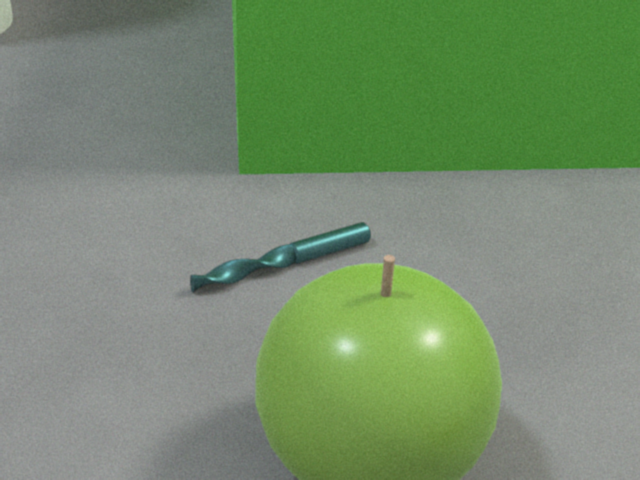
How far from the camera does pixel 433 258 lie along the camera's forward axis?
31.2 cm

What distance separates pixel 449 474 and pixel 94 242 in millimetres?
165

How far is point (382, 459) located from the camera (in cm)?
19.2

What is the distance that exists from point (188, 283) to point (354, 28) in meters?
0.112

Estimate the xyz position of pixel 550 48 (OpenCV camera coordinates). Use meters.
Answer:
(0.088, -0.073, 0.337)

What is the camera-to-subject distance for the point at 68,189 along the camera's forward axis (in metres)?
0.341

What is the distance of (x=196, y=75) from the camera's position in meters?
0.432

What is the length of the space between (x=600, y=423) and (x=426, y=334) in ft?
0.270

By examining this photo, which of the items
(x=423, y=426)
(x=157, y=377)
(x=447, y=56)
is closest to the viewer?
(x=423, y=426)

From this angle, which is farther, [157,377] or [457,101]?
[457,101]

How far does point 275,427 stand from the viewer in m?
0.204

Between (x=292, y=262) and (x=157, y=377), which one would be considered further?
(x=292, y=262)

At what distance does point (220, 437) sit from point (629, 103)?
0.713ft

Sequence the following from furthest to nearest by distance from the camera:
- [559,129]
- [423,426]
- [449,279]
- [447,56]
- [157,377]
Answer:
[559,129] > [447,56] > [449,279] > [157,377] > [423,426]

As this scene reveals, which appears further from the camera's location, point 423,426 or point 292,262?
point 292,262

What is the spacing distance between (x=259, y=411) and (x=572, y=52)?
0.202 m

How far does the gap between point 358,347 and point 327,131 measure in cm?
16.8

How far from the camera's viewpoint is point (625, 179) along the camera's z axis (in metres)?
0.363

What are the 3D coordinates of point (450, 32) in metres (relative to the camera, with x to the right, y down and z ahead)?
(0.048, -0.077, 0.329)

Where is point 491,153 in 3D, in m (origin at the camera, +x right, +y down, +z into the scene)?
(0.070, -0.035, 0.361)

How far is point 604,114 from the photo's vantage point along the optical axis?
1.166 ft

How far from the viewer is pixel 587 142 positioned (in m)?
0.362

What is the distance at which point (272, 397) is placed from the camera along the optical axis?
7.99 inches
